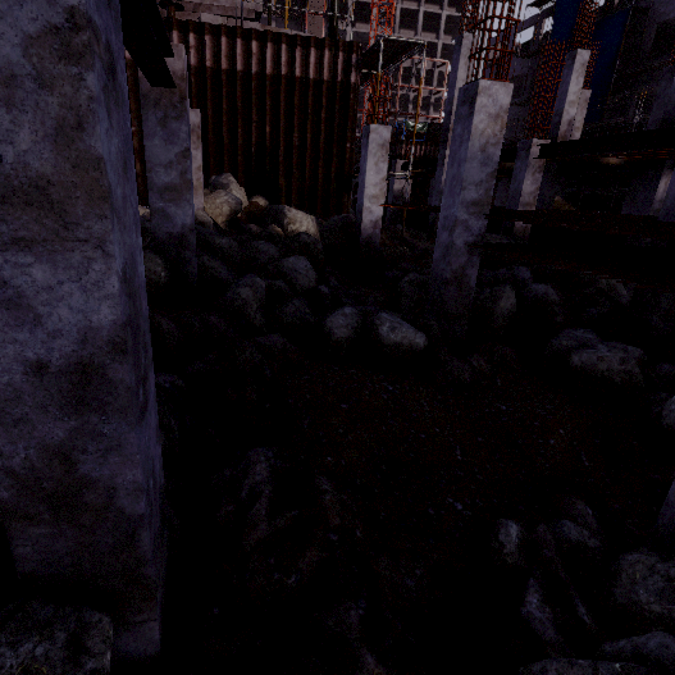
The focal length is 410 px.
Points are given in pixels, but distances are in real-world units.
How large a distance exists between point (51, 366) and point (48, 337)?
13 centimetres

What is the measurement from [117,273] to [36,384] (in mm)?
583

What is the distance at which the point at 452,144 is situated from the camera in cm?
735

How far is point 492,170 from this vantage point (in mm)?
7155

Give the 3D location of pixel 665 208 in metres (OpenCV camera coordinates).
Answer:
(6.72, -2.65, 9.01)

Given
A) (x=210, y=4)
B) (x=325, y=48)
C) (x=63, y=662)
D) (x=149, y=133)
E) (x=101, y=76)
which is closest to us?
(x=101, y=76)

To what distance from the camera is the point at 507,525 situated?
3.56 metres

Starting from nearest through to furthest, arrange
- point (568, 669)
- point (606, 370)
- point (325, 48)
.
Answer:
point (568, 669)
point (606, 370)
point (325, 48)

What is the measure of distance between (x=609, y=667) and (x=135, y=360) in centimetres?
314

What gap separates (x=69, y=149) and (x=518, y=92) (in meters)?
59.0

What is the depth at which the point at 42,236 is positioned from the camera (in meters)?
1.44

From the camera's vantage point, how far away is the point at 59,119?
1341mm

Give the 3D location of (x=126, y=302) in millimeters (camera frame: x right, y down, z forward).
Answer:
(-902, -145, 1686)

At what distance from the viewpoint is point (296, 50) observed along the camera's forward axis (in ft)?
46.2

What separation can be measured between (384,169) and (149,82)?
7.53 meters

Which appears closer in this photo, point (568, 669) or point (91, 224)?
point (91, 224)

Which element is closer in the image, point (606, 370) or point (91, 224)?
point (91, 224)

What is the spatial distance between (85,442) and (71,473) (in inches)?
6.9

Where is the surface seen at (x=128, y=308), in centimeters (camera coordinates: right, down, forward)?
(-91, -13, 173)

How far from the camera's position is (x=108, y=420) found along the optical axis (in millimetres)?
1730

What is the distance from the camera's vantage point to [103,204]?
4.78ft

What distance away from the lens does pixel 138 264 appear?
198 centimetres
